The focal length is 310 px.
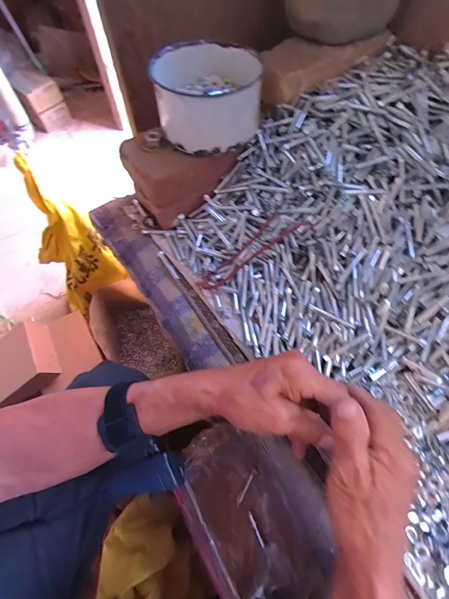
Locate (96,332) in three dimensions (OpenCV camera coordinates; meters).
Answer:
(-0.307, 0.080, 0.749)

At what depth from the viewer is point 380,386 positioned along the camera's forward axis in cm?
36.3

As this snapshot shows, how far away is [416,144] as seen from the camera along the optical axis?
0.394m

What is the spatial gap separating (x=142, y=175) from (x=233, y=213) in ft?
0.471

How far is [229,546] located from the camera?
459 millimetres

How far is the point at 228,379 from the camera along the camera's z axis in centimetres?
27.1

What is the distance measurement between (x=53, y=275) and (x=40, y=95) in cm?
76.4

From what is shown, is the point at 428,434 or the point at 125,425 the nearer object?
the point at 125,425

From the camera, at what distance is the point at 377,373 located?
14.22 inches

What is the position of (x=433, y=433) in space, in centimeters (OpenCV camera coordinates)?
(22.7, 14.5, 33.9)

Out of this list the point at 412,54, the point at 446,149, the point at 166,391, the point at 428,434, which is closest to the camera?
the point at 166,391

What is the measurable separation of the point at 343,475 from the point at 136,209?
471 mm

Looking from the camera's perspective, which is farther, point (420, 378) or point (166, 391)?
point (420, 378)

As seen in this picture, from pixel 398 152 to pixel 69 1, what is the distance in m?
1.319

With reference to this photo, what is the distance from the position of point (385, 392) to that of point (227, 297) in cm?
22.4

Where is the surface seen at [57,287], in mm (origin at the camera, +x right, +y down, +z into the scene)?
(-566, -40, 1058)

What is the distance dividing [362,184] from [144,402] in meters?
0.384

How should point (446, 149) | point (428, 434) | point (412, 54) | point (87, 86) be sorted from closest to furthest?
1. point (428, 434)
2. point (446, 149)
3. point (412, 54)
4. point (87, 86)

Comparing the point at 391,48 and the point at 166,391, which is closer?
the point at 166,391

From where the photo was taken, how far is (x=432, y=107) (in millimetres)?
404

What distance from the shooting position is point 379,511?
0.717ft

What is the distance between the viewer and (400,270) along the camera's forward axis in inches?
15.40

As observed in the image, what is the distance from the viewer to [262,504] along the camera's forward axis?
0.474 meters
